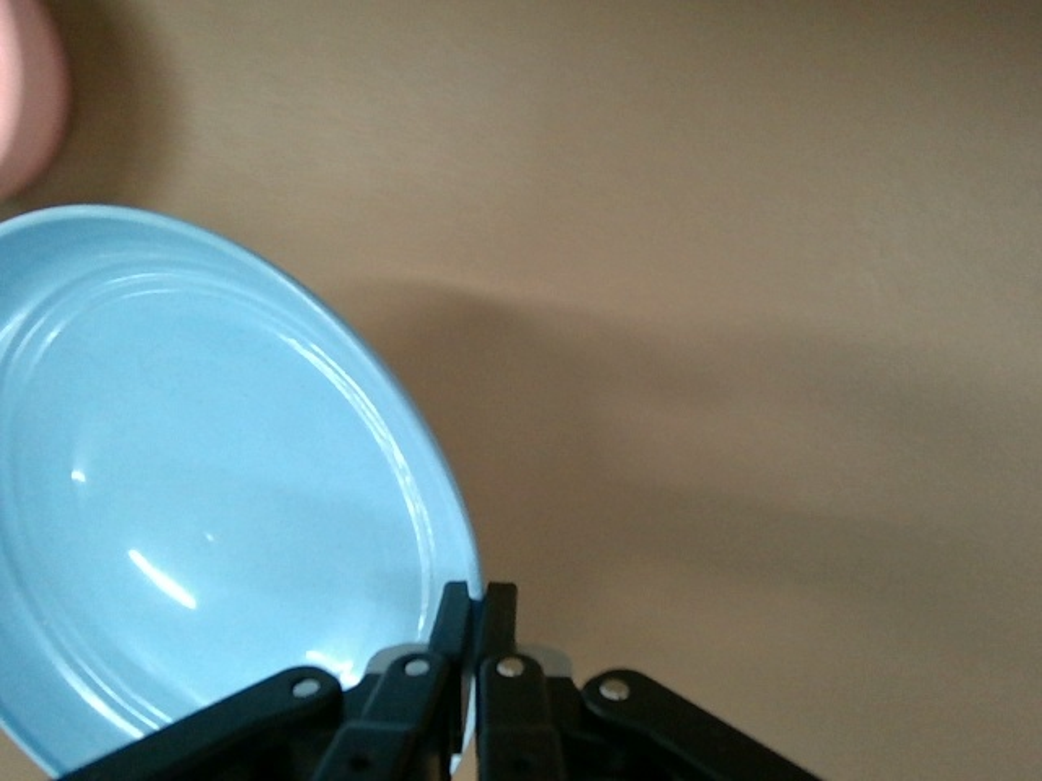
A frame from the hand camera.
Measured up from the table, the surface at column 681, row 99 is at zero millimetres.
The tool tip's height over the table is one hundred fifty-six millimetres.
